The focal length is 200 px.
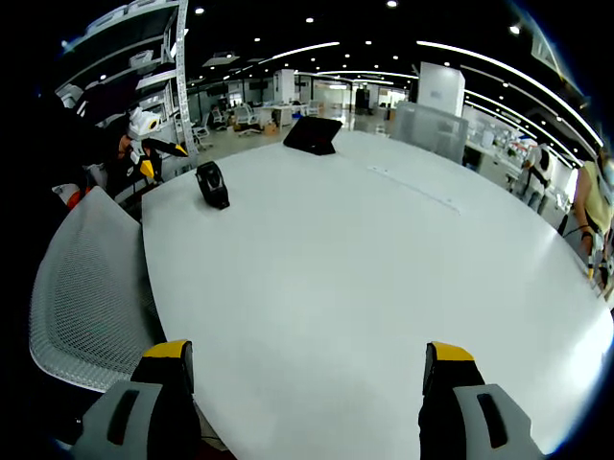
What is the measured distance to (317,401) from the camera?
144 mm

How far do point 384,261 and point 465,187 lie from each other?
49.1 cm

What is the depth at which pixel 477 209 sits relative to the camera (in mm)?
386

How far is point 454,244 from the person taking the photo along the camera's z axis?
29.1 centimetres

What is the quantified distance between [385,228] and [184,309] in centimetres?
32.3

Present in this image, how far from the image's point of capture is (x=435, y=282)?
0.780 feet

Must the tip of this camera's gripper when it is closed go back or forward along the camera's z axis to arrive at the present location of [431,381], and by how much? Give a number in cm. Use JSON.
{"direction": "back", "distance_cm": 5.8}

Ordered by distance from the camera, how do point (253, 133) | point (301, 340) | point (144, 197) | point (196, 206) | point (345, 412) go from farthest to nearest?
point (253, 133), point (144, 197), point (196, 206), point (301, 340), point (345, 412)

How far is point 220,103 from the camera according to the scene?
4336mm

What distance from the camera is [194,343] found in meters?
0.180

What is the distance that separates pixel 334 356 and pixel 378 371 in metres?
0.048

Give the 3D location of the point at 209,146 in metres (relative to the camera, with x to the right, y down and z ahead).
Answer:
(-2.024, -2.006, 3.459)

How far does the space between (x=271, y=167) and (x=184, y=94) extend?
36.23 inches

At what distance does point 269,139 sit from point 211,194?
3.623 meters

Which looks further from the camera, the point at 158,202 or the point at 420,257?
the point at 158,202

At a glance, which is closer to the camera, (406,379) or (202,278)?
(406,379)

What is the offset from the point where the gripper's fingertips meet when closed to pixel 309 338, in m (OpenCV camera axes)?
(-0.003, 0.035, 0.067)

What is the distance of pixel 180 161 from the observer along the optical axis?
966 mm

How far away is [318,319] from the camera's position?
0.686 feet

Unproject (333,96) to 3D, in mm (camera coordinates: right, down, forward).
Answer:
(716, -4301, 4746)

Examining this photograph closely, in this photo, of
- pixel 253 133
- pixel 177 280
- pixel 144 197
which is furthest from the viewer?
pixel 253 133

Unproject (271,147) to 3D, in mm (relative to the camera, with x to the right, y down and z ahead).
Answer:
(-147, -379, 720)

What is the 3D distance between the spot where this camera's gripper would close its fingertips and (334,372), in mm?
75

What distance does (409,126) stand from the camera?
95.1cm

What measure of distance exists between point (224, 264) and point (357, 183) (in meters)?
0.339

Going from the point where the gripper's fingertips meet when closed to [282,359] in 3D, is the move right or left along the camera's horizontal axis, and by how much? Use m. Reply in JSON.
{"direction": "left", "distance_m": 0.030}
